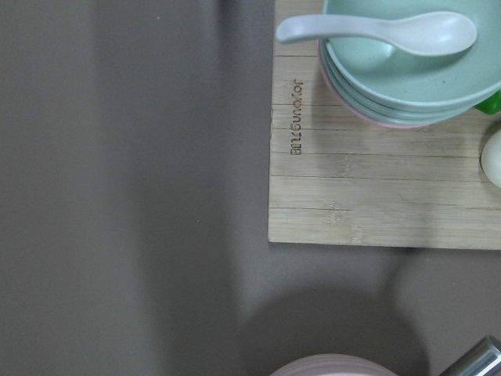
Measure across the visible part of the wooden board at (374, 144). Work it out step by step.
Actual size ≈ 19.5 cm
Opposite edges: (271, 141), (481, 148)
Size in pixels = √((481 − 271)² + (148 − 141)²) = 210 px
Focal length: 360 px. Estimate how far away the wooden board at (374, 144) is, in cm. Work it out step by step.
Distance from the camera = focal length × actual size / size in pixels = 360 × 19.5 / 210 = 33.4 cm
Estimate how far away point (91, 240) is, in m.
0.371
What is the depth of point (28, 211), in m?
0.374
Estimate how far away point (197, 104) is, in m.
0.358
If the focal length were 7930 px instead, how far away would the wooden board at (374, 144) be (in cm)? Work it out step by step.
Distance from the camera = focal length × actual size / size in pixels = 7930 × 19.5 / 210 = 736.4 cm
